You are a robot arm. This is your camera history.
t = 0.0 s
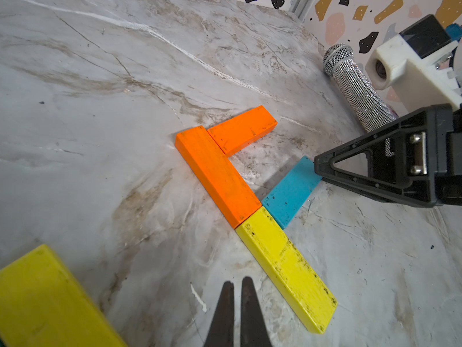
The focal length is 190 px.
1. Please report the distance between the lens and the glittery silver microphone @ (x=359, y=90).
Close to 33.0 cm.
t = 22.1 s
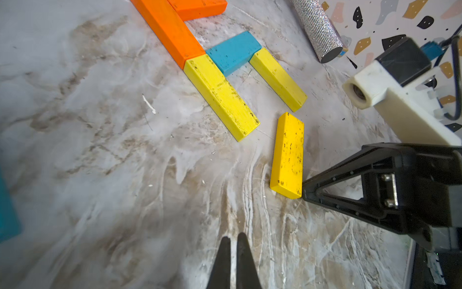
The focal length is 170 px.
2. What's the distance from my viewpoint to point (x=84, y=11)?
It's 14.6 cm away.
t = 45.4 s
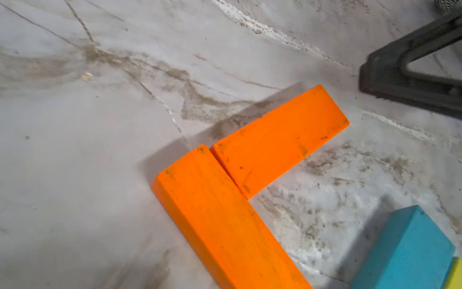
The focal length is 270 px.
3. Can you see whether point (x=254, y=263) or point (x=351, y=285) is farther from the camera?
That would be point (x=351, y=285).
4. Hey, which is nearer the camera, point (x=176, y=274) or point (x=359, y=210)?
That would be point (x=176, y=274).
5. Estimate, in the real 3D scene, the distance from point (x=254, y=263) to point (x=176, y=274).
Around 3.3 cm, point to point.
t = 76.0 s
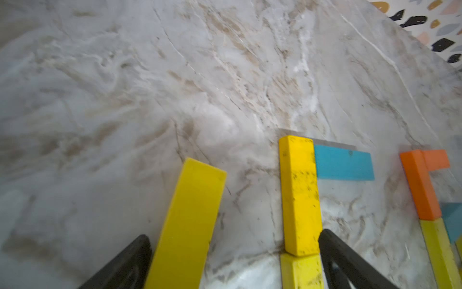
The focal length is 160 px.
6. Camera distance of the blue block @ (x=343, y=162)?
Looks like 16.3 cm.
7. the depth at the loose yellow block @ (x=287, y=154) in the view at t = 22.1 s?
It's about 17.5 cm away.
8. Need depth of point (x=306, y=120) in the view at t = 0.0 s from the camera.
Somewhere near 28.3 cm.
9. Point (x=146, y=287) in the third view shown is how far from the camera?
I'd say 9.9 cm.
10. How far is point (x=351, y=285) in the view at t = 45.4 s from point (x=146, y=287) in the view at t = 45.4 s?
Roughly 10.5 cm in a straight line.
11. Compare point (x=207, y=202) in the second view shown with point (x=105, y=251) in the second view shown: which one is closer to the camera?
Point (x=105, y=251) in the second view shown sits closer.
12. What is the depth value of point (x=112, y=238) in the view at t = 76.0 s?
Approximately 9.3 cm.
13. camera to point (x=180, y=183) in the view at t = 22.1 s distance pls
Maybe 12.9 cm.
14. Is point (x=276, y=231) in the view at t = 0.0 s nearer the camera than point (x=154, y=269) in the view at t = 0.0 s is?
No.
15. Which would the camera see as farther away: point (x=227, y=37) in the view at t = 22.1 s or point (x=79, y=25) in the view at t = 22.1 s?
That would be point (x=227, y=37) in the view at t = 22.1 s.
